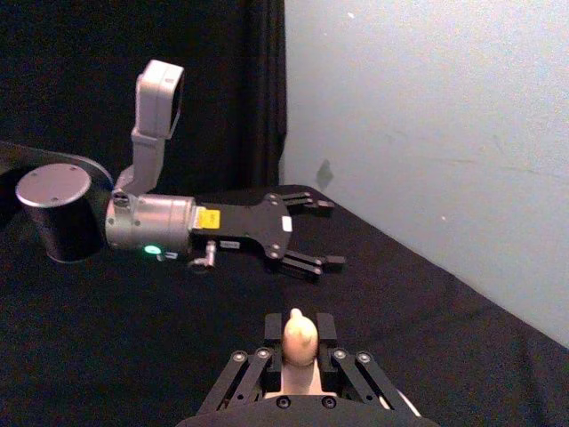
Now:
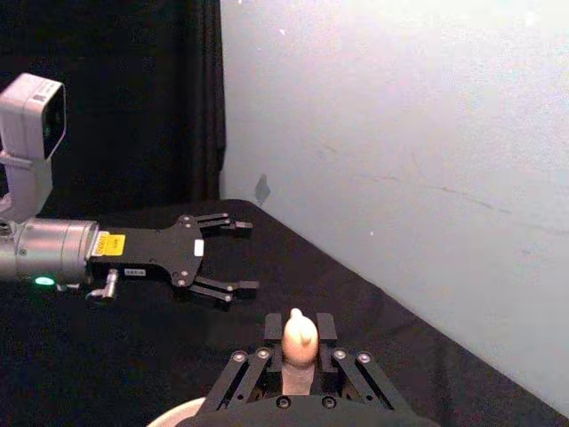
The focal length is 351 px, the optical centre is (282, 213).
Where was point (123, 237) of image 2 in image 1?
[218, 212]
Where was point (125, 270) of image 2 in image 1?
[221, 242]
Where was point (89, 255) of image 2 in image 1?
[191, 228]
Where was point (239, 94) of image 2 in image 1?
[302, 81]
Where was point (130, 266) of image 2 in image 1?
[226, 238]
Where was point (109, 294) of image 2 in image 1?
[210, 263]
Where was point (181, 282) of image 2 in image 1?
[274, 254]
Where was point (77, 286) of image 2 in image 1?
[175, 256]
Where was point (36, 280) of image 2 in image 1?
[145, 249]
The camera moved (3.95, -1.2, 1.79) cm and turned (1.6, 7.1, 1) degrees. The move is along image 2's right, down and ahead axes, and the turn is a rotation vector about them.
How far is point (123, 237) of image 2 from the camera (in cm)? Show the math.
Same point in image 1: (218, 212)
Lens distortion: small
With the camera's turn undone = (218, 212) rotated by (-1.6, -7.1, -1) degrees = (172, 223)
Shift in x = 172 - 123 = 49 px
Pixels from centre = 172 - 282 = -110 px
Depth = (focal length * move right - pixels from centre * move ahead) / shift = (351 * 3.95 - (-110) * 1.79) / 49 = (1386.45 - (-196.9)) / 49 = 1583.35 / 49 = 32.3 cm
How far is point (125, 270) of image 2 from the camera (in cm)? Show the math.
Same point in image 1: (221, 242)
Lens distortion: small
With the camera's turn undone = (221, 242) rotated by (-1.6, -7.1, -1) degrees = (175, 254)
Shift in x = 175 - 125 = 50 px
Pixels from centre = 175 - 282 = -107 px
Depth = (focal length * move right - pixels from centre * move ahead) / shift = (351 * 3.95 - (-107) * 1.79) / 50 = (1386.45 - (-191.53)) / 50 = 1577.98 / 50 = 31.6 cm
